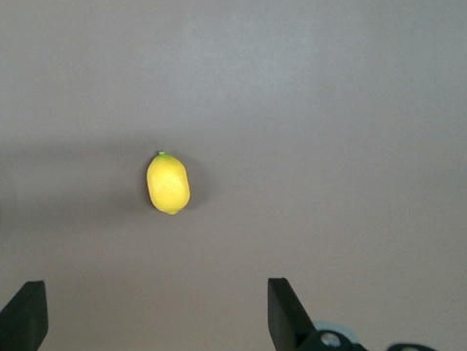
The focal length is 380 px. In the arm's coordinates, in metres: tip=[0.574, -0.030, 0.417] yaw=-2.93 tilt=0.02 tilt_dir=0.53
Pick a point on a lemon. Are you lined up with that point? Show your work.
Lemon: at (166, 174)
Going straight down, the gripper lands at: (177, 153)
Offset right in the picture ≈ -0.014 m
Offset up in the picture ≈ -0.023 m
Picture right, in the arm's axes = (cos(yaw), sin(yaw)) = (cos(-2.93), sin(-2.93)) = (-0.978, -0.210)
Picture up, in the arm's axes = (-sin(yaw), cos(yaw)) = (0.210, -0.978)
Move = offset right × picture right + offset up × picture up = -0.014 × (-0.978, -0.210) + (-0.023) × (0.210, -0.978) = (0.009, 0.025) m
Target = tip + move = (0.574, -0.030) + (0.009, 0.025) = (0.583, -0.005) m
Distance to move = √(0.009² + 0.025²) = 0.027 m
Lined up (within 0.02 m)? 0.027 ≥ 0.02, so no
